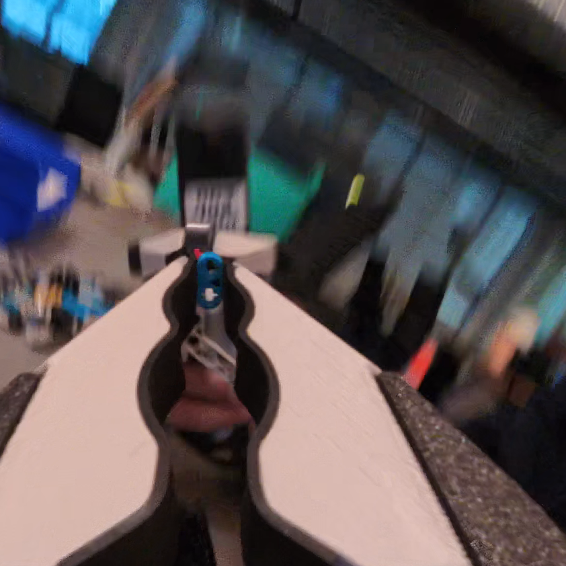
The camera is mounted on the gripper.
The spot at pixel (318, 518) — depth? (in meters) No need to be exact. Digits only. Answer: 0.07
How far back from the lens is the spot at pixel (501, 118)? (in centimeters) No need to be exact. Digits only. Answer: 536
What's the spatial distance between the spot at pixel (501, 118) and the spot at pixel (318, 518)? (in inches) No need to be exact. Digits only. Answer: 229
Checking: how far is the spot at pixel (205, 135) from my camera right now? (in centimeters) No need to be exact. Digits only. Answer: 33
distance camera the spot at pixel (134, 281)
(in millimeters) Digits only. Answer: 769
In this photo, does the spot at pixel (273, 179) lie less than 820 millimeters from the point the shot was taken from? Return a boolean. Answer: false
